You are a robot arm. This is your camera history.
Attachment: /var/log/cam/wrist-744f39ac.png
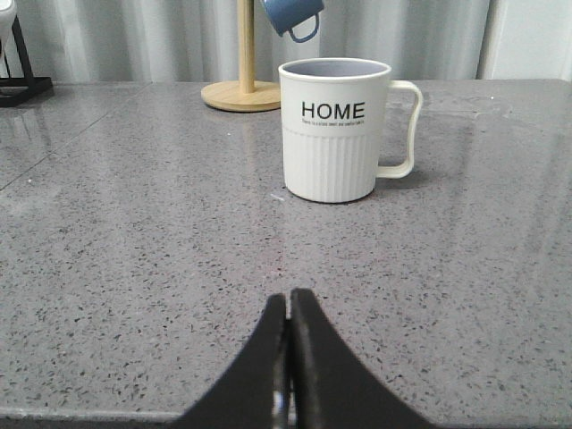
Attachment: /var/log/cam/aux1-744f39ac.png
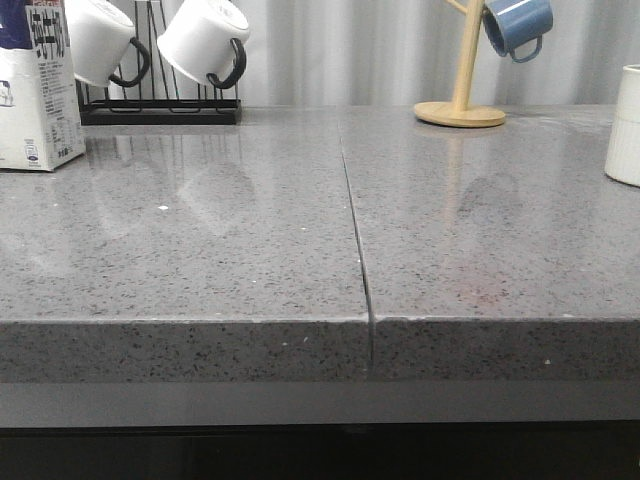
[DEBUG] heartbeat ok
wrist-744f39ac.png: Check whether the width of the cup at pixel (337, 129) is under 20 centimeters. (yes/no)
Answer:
Yes.
